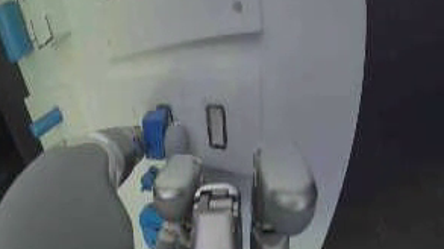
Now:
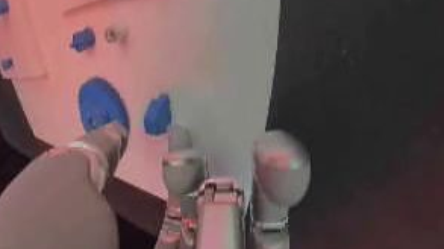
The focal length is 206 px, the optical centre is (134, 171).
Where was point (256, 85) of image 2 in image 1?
[307, 246]
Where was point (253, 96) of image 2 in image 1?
out of view
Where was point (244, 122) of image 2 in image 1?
out of view
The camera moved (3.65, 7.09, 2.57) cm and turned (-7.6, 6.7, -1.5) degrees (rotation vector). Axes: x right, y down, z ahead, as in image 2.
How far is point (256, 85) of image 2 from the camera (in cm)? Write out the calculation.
Same point in image 1: (307, 246)
Lens distortion: too large to triangulate
Depth by eye ≈ 10.6 cm
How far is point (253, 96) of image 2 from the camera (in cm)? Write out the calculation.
Same point in image 1: out of view, so can't triangulate
Depth by eye ≈ 11.1 cm
